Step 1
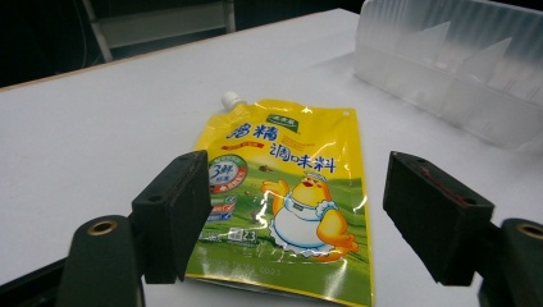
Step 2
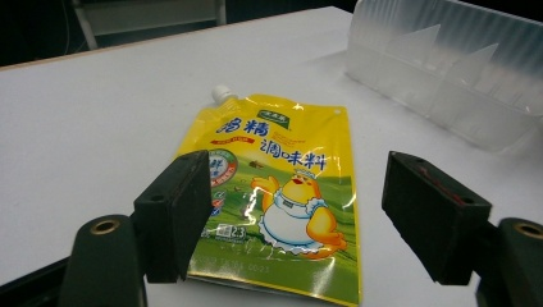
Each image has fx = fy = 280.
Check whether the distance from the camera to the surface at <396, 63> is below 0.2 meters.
No

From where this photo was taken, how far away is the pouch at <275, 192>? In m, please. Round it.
0.20

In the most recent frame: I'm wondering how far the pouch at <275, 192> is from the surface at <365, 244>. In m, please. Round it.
0.08

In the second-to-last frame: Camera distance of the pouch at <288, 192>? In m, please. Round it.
0.21

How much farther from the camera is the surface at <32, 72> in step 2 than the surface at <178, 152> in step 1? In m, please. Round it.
0.07

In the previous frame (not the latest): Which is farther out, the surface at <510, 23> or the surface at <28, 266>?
surface at <510, 23>

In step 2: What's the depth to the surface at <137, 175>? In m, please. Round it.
0.23

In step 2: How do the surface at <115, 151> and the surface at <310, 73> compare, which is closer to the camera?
surface at <115, 151>

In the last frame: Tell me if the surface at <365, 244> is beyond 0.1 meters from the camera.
Yes

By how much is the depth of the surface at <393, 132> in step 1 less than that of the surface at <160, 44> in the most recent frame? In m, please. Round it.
0.13

